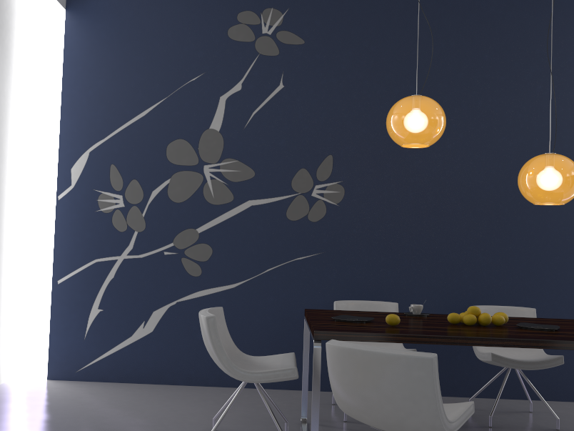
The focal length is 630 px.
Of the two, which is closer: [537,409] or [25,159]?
[537,409]

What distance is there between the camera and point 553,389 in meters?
5.38

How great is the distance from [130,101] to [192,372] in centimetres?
238

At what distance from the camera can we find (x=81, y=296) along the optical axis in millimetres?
5353

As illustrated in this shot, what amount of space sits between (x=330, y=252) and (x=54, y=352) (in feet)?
8.21

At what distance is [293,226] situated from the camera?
5.41 m

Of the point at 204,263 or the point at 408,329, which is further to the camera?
the point at 204,263

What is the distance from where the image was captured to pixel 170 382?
5331 mm

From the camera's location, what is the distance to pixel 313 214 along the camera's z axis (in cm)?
542

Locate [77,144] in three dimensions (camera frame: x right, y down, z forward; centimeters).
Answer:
(-181, -62, 541)

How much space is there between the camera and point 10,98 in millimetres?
5088

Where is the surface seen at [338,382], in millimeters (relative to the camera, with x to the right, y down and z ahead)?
(226, 742, 2819)

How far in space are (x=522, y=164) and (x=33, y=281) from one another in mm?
4423

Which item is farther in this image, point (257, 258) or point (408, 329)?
point (257, 258)

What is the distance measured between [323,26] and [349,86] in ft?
1.88

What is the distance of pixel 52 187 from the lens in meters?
5.69

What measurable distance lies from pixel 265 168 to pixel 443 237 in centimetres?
163

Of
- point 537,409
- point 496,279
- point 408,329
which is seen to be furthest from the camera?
point 496,279

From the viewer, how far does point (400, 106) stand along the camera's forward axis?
3.82 meters

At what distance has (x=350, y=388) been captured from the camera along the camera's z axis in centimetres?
276

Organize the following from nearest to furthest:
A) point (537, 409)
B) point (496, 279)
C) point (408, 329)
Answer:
point (408, 329), point (537, 409), point (496, 279)

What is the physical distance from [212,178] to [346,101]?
4.35ft

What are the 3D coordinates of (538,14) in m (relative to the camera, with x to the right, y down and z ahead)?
(2.16, -1.72, 5.53)
